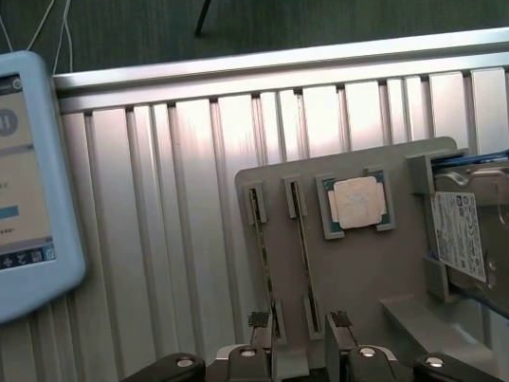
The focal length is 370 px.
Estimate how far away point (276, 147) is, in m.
0.351
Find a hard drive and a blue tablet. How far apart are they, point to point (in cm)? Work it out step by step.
Hard drive: pixel (485, 247), depth ≈ 24.5 cm
Blue tablet: pixel (13, 190), depth ≈ 32.3 cm
Difference in the image plane ≈ 37.0 cm
Depth difference = 32.3 − 24.5 = 7.8 cm
Total distance = √(difference in the image plane² + depth difference²) = √(37.0² + 7.8²) = 37.8 cm
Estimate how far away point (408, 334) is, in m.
0.282
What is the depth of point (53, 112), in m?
0.324
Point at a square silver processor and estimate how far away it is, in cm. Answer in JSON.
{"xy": [357, 204], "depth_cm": 33.2}
